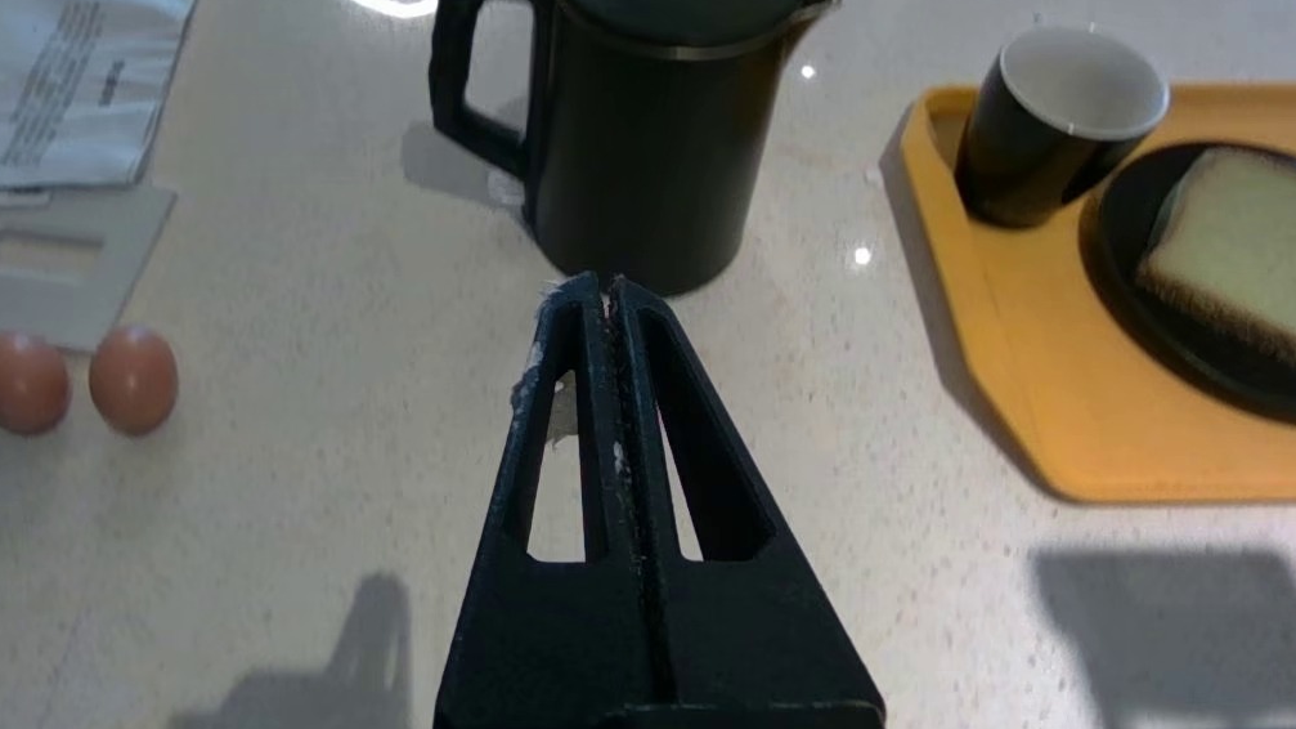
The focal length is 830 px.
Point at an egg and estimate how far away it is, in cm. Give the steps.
Pixel: (134, 365)
Edge pixels: (133, 325), (133, 434)
Size in the image = 434 − 325 = 109 px
True size ≈ 5.9 cm
Depth = focal length × true size ÷ size in the image = 830 × 5.9 ÷ 109 = 44.9 cm
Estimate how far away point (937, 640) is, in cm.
40.3
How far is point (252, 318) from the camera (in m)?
0.492
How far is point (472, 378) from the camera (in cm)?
47.6
